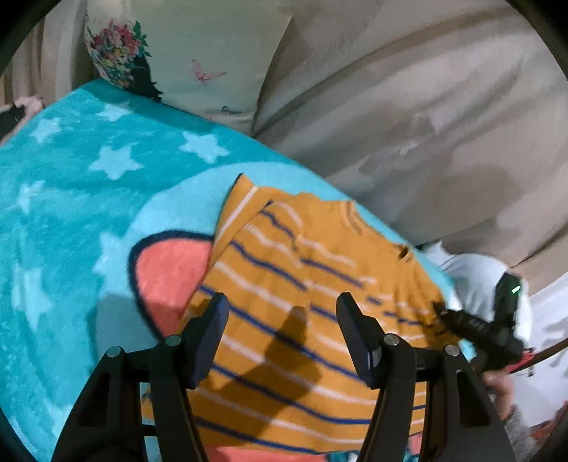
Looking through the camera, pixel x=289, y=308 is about 160 mm away.
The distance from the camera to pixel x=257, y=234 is 180 mm.
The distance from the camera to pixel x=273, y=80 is 244 mm.
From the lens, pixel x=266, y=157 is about 272 mm away.
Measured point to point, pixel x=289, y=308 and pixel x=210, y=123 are 250 mm apart.
